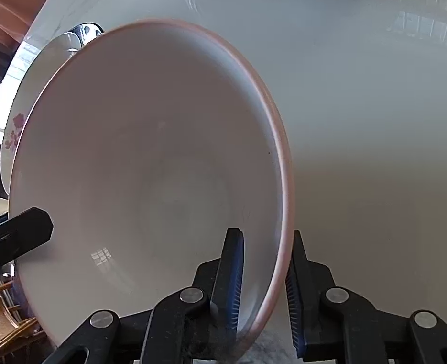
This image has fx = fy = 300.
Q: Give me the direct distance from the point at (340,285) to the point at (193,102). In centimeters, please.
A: 11.3 cm
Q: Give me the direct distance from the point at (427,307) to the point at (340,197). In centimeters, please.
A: 7.3 cm
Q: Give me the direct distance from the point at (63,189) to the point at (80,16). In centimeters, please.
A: 29.4 cm
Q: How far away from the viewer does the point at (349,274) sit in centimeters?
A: 12.9 cm
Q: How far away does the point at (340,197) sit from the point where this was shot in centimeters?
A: 13.8 cm
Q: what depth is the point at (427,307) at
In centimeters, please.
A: 10.8 cm
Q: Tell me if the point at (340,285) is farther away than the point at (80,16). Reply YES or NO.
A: NO
